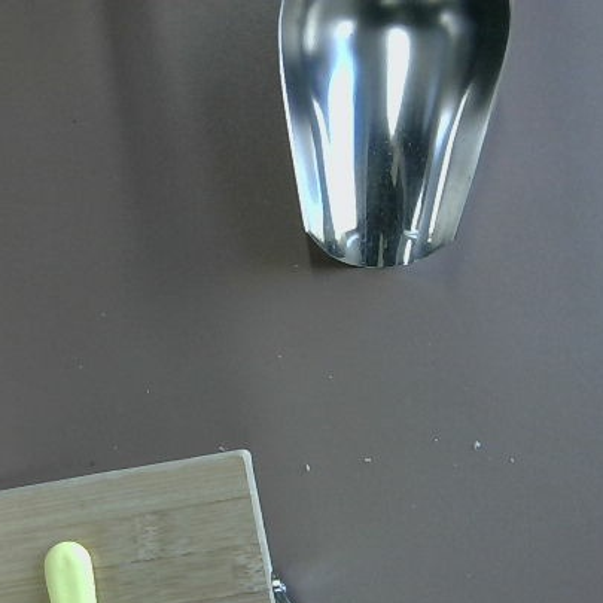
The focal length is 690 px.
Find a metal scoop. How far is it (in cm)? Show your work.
Location: (389, 121)
Edge pixels: (288, 134), (486, 134)
Size in pixels = 486 - 288 = 198 px
Actual size: about 8.8 cm
Distance = focal length * actual size / size in pixels = 690 * 8.8 / 198 = 30.7 cm
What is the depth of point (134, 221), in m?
0.340
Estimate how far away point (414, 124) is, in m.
0.309
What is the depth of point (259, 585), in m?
0.321
